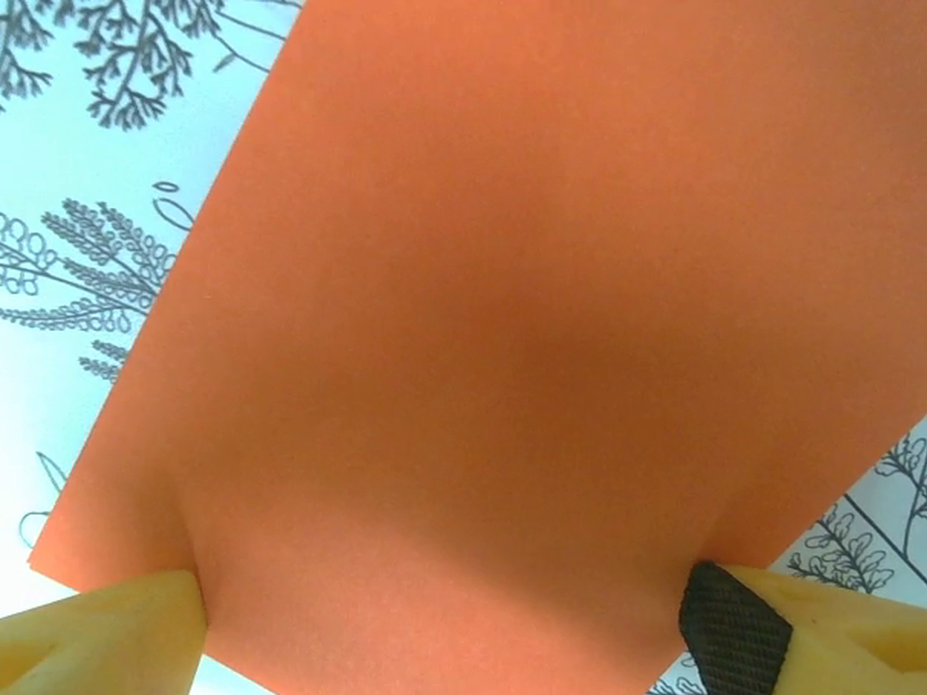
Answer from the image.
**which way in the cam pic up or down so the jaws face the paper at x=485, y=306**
up

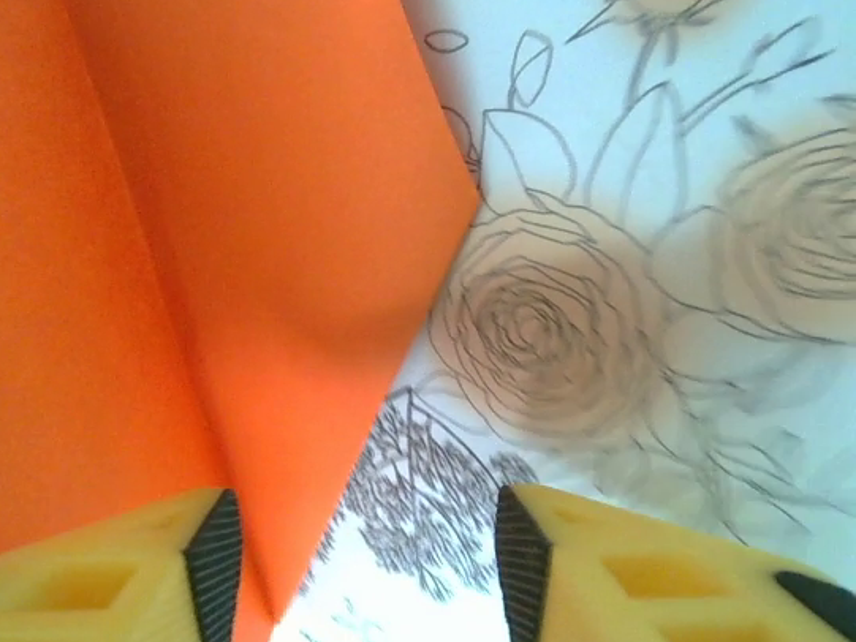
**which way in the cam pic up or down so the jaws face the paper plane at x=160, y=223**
up

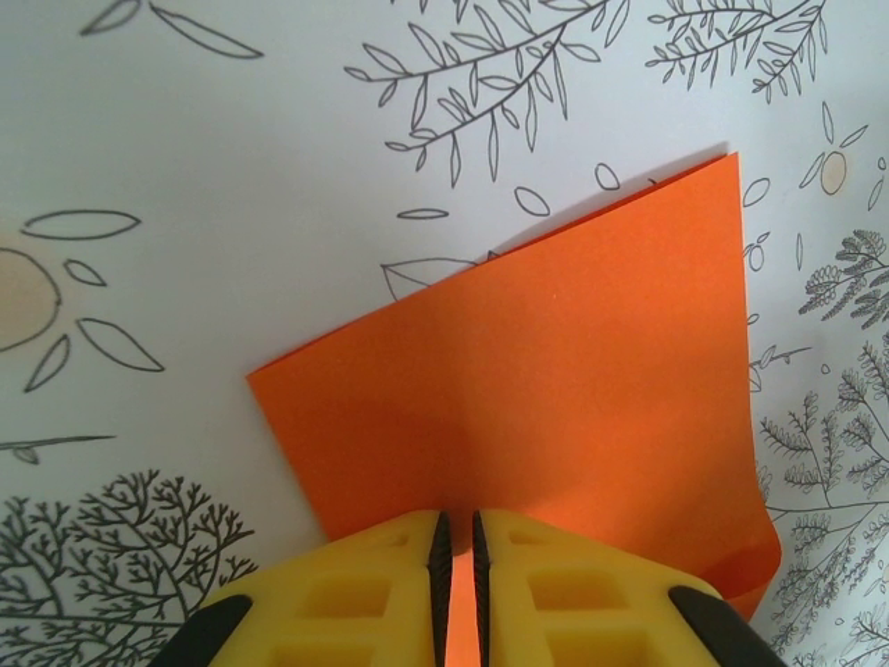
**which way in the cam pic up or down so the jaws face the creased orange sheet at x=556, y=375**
up

